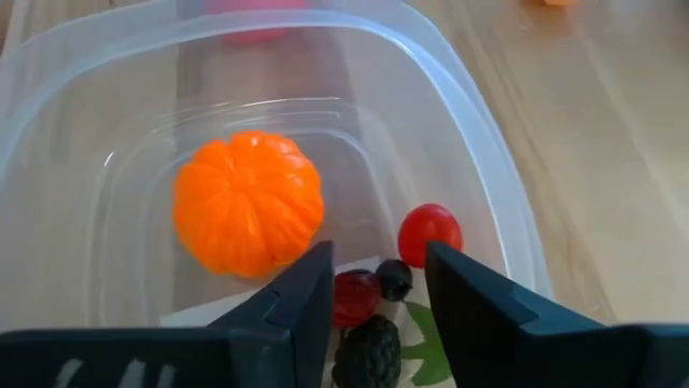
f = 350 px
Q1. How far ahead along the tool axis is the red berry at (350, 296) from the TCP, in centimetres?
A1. Approximately 0.9 cm.

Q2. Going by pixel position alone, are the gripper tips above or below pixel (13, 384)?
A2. In the photo, the gripper tips are above pixel (13, 384).

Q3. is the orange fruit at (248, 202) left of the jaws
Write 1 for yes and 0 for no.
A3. 1

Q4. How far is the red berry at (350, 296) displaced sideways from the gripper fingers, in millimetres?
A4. Just about 11 mm left.

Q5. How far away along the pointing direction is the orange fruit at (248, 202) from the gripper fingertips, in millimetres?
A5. 10 mm forward.

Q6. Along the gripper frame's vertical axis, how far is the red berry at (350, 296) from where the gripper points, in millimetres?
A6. It's 22 mm down.

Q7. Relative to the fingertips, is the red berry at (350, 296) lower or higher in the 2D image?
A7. In the 2D image, the red berry at (350, 296) appears lower than the fingertips.

